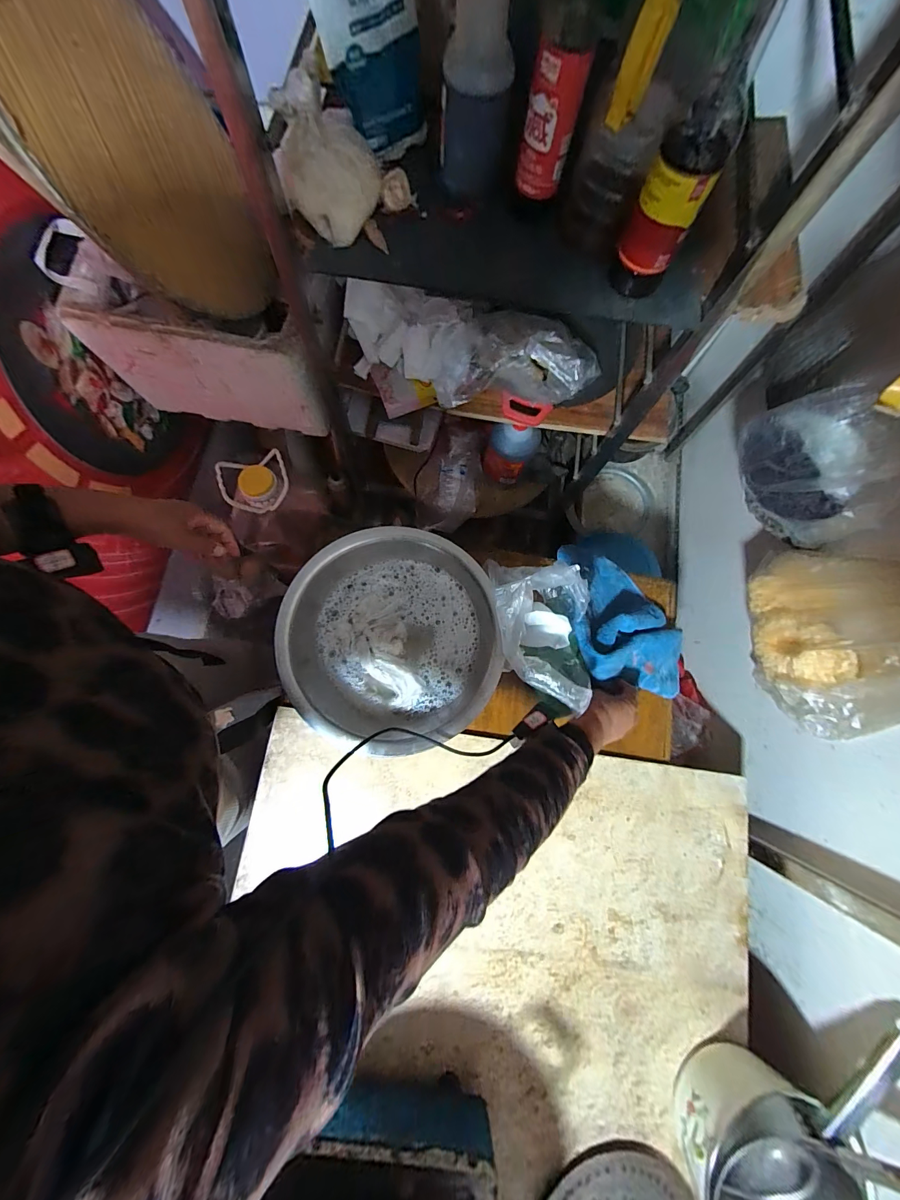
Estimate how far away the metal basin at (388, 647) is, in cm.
58.5
